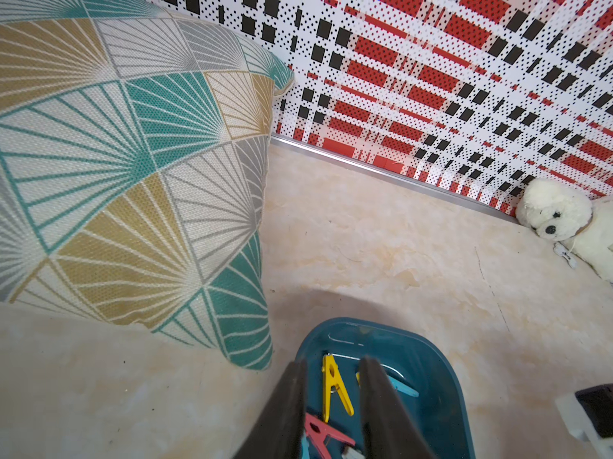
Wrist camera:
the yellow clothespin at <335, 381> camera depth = 0.269 m.
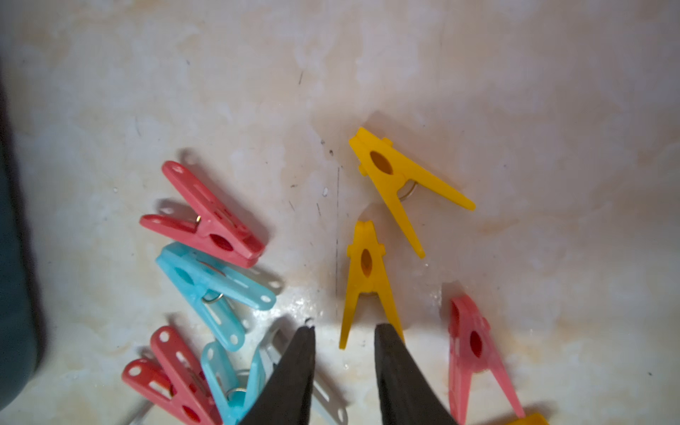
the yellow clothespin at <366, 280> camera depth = 0.107 m.
